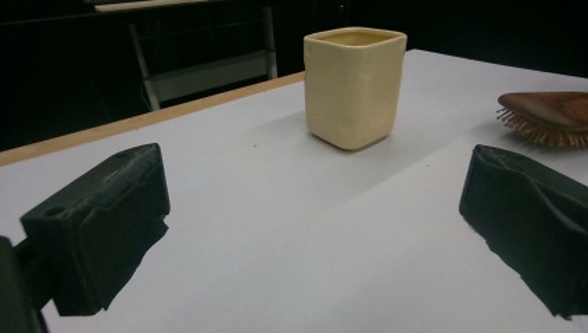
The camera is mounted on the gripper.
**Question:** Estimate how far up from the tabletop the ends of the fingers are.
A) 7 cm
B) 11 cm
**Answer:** B

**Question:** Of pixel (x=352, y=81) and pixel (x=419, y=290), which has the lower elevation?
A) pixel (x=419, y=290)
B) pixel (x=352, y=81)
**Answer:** A

